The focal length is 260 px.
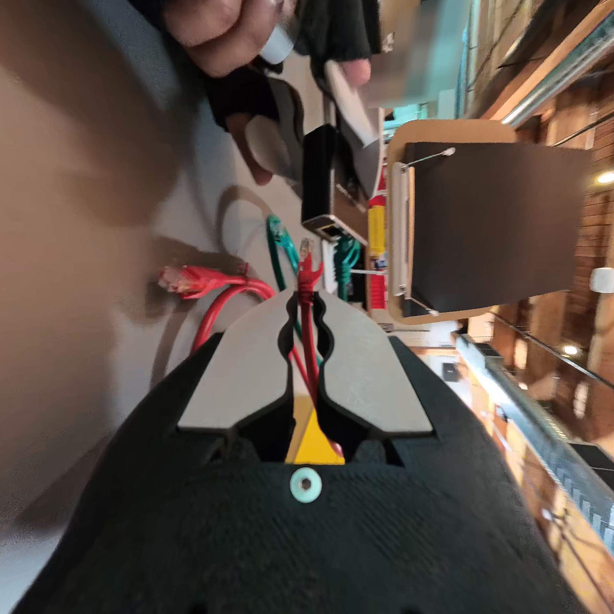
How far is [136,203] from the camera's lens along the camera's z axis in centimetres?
11.0

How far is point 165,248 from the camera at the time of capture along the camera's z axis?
0.124 metres

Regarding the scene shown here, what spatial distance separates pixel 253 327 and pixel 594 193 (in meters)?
5.000

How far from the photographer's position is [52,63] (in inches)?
3.22

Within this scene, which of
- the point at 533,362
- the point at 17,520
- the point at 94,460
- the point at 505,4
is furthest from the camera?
the point at 505,4

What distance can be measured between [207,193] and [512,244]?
0.566 metres

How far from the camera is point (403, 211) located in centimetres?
41.4

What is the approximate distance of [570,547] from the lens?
11.751 feet

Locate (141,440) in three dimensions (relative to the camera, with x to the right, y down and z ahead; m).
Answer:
(-0.039, 0.032, 0.061)

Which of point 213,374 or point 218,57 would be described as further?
point 218,57

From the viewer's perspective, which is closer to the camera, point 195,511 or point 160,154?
point 195,511

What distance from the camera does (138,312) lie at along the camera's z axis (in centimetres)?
11.0

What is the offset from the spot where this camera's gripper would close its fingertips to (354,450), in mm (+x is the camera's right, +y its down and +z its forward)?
(14, 47, -74)

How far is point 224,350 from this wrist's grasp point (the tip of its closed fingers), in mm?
68

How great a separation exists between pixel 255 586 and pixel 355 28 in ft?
0.596

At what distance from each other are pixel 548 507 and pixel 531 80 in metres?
6.348

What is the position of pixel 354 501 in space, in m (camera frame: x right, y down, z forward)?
(0.009, 0.036, 0.048)

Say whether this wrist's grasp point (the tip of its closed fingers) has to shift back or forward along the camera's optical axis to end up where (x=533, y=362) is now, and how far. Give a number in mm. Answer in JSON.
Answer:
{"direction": "forward", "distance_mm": 3918}

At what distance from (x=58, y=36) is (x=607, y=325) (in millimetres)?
4168

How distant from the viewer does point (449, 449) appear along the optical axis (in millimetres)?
61

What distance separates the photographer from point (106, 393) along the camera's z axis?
96 millimetres

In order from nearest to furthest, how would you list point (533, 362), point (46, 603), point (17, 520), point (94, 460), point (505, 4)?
point (46, 603)
point (17, 520)
point (94, 460)
point (533, 362)
point (505, 4)

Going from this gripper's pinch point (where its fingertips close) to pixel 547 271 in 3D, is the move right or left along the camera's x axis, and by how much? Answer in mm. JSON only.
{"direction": "right", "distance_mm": 506}

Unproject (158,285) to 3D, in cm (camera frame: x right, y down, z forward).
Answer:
(-6.9, -1.0, 12.0)

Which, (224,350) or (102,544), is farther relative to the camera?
(224,350)

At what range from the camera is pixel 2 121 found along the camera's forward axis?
0.070 m

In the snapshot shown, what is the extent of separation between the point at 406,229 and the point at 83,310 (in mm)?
442
